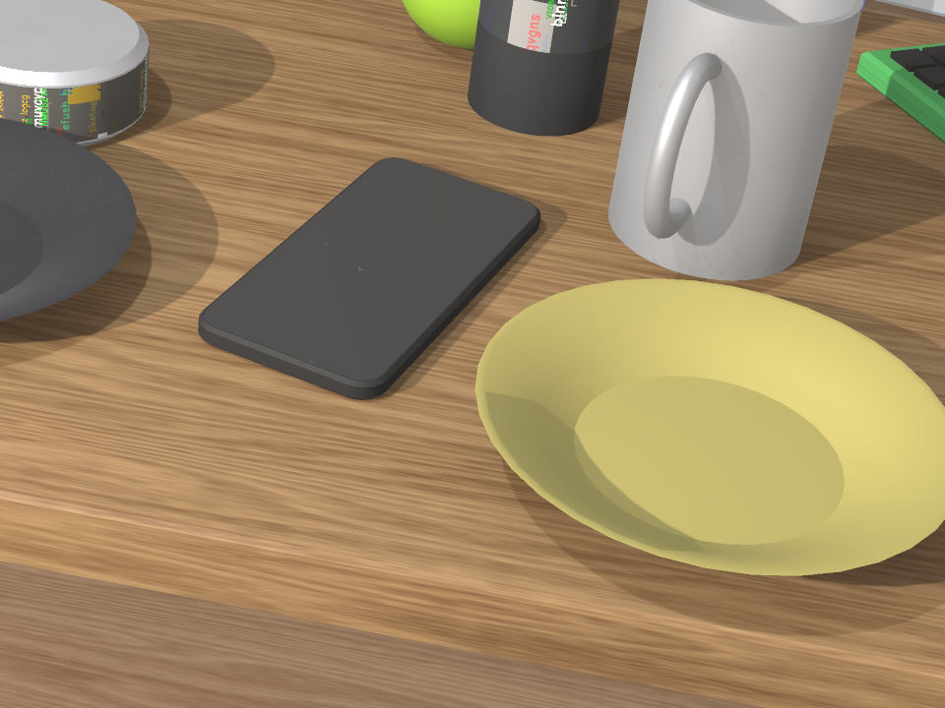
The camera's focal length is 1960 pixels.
[request] In this picture, how far from the camera is the spot at <786, 31>?
[reply] 28.2 inches
[request] At what distance from the camera does the mug at pixel <732, 131> appear?
[reply] 29.1 inches
[request] In terms of depth, which comes first from the camera: the spot at <935, 47> or the phone at pixel <370, 277>?
[reply] the phone at pixel <370, 277>
[request] distance from camera to the plate at pixel <717, 426>?
[reply] 27.1 inches
[request] Measure the straight-line distance from the plate at pixel <717, 426> to the mug at pixel <732, 131>.
[reply] 4.8 inches
[request] Between the phone at pixel <370, 277> and the spot at <935, 47>, what's the distance?
[reply] 14.2 inches
[request] Would you say the spot at <45, 28> sits under 10 inches away from the camera? Answer yes or no.
[reply] no
